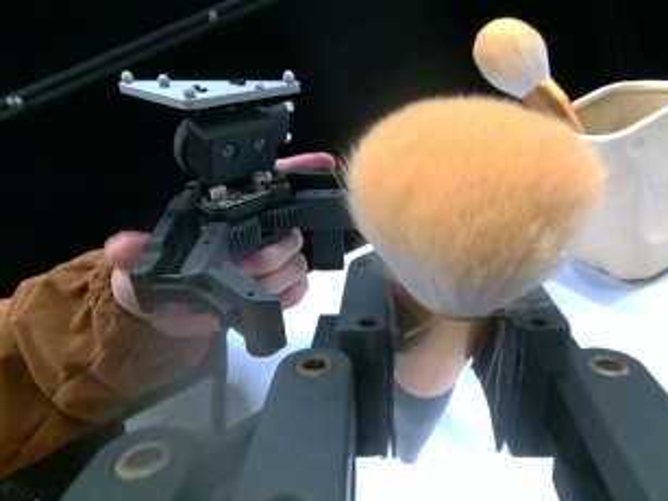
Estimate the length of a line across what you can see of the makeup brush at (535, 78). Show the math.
Actual size ≈ 9.1 cm
Edge pixels: (484, 27), (582, 125)
Size in pixels = sqrt((582 - 484)^2 + (125 - 27)^2) = 139 px
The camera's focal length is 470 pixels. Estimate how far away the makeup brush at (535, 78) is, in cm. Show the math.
Distance = focal length * actual size / size in pixels = 470 * 9.1 / 139 = 30.8 cm
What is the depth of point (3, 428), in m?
0.314
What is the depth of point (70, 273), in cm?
30.7
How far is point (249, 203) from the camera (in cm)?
24.4
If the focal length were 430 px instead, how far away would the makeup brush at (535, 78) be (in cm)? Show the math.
Distance = focal length * actual size / size in pixels = 430 * 9.1 / 139 = 28.2 cm
